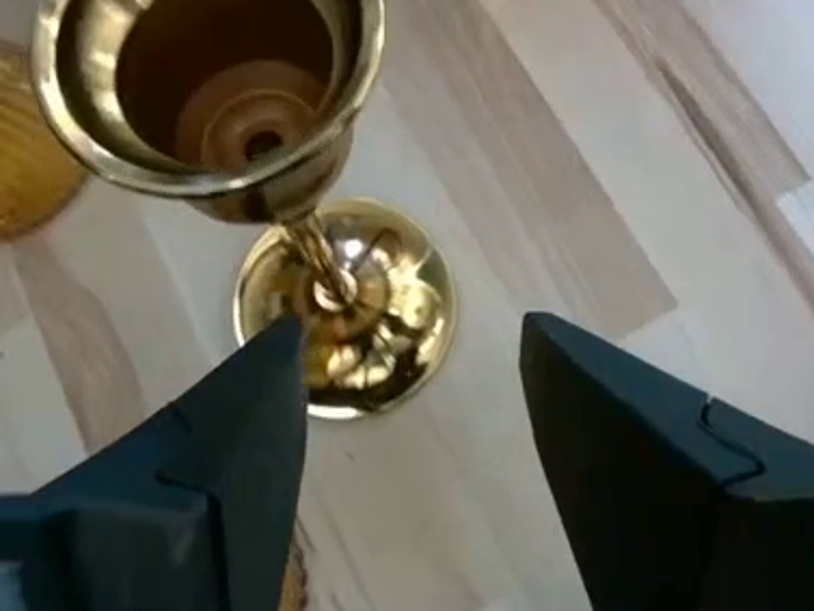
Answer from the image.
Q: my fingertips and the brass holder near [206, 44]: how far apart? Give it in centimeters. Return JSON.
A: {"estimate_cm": 7.4}
